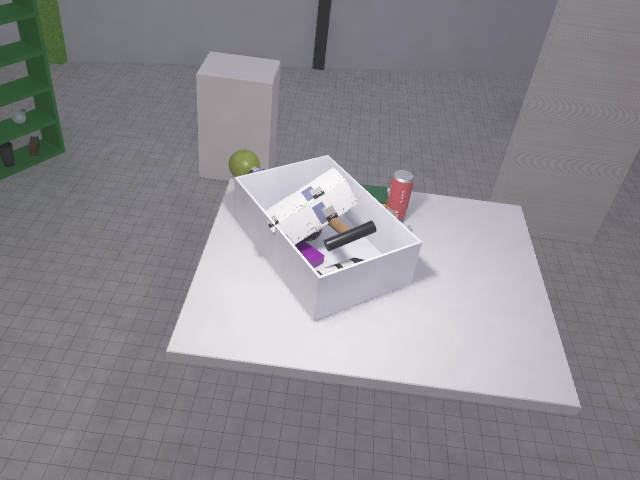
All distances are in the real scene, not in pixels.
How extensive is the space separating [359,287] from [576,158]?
1.628m

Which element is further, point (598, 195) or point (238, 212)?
point (598, 195)

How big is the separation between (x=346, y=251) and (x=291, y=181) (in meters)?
0.235

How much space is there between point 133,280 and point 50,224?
1.656 ft

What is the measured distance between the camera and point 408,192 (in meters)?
1.459

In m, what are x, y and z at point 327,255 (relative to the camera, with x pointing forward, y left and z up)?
(1.395, -0.017, -0.036)

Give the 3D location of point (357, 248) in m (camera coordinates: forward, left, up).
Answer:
(1.426, -0.089, -0.020)

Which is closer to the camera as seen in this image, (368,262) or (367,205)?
(368,262)

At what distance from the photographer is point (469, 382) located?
1152 millimetres

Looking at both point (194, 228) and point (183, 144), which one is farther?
point (183, 144)

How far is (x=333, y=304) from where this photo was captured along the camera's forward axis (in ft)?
4.068

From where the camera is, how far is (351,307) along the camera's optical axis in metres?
1.276

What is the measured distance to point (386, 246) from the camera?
4.569 ft

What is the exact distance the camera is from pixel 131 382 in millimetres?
1926

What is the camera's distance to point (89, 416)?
5.960 ft

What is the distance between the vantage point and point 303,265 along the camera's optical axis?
3.955ft

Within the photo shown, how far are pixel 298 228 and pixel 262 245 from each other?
113 millimetres

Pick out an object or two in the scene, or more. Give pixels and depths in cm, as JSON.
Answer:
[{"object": "hammer", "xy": [347, 233], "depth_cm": 123.5}]
